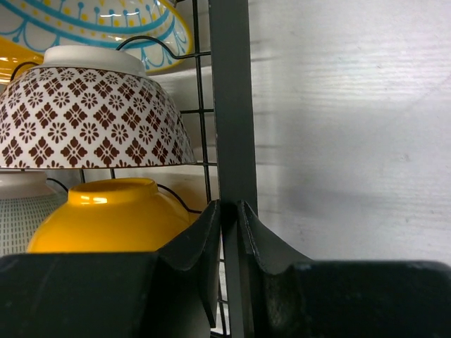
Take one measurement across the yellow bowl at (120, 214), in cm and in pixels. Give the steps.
True size ≈ 7.6 cm
Endpoints: (50, 216), (187, 214)
Size in the image = √((187 - 50)² + (216 - 214)²) = 137 px
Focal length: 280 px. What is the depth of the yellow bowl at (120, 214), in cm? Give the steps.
Depth = focal length × true size / size in the image = 280 × 7.6 / 137 = 15.5 cm
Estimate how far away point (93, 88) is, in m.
0.125
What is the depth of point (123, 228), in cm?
14.1
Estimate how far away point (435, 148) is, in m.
0.154
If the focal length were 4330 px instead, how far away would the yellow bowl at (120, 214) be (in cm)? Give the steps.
Depth = focal length × true size / size in the image = 4330 × 7.6 / 137 = 240.2 cm
